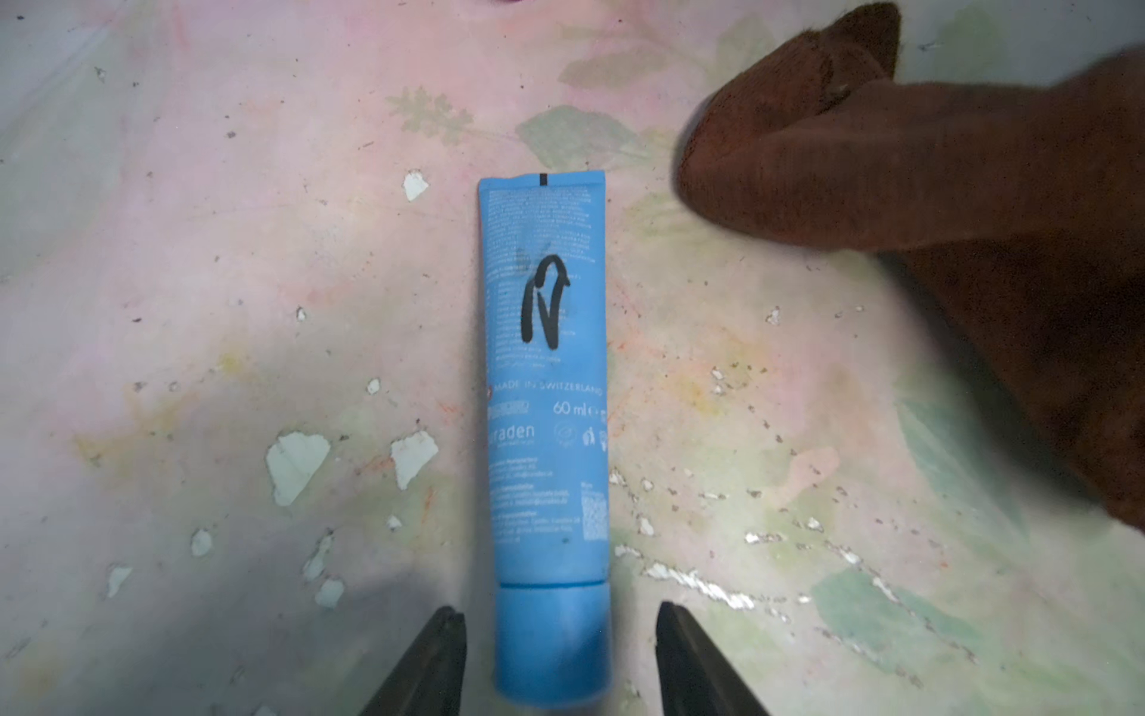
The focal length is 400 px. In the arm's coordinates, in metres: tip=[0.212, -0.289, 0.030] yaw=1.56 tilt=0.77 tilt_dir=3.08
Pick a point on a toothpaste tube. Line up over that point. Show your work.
Toothpaste tube: pixel (544, 404)
Where the gripper would land: (561, 608)
Gap right in the picture ≈ -0.004 m
Gap up in the picture ≈ 0.045 m
Picture right, in the arm's axes = (cos(yaw), sin(yaw)) = (cos(1.56), sin(1.56)) = (0.011, 1.000)
Picture up, in the arm's axes = (-sin(yaw), cos(yaw)) = (-1.000, 0.011)
Move = gap right × picture right + gap up × picture up = -0.004 × (0.011, 1.000) + 0.045 × (-1.000, 0.011) = (-0.045, -0.004) m
New position = tip + move = (0.212, -0.289) + (-0.045, -0.004) = (0.167, -0.293) m
Length of the move = √((-0.045)² + (-0.004)²) = 0.045 m
Already lined up (within 0.02 m)? 0.045 ≥ 0.02, so no
